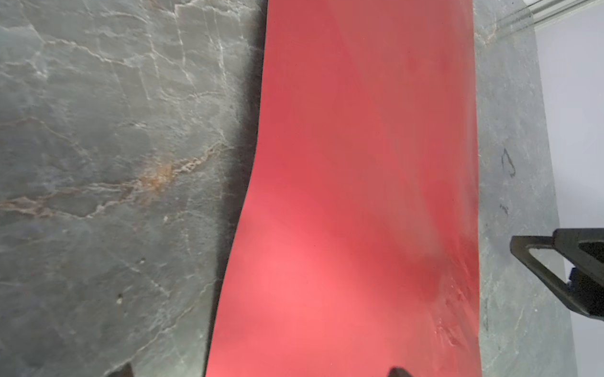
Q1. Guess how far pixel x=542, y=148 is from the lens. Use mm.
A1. 610mm

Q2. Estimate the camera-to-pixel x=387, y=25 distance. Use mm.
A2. 270mm

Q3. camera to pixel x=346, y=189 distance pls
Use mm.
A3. 206mm

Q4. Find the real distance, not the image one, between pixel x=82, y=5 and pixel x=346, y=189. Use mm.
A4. 158mm

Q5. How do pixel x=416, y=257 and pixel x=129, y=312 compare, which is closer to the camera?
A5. pixel x=129, y=312

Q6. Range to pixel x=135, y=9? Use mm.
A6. 130mm

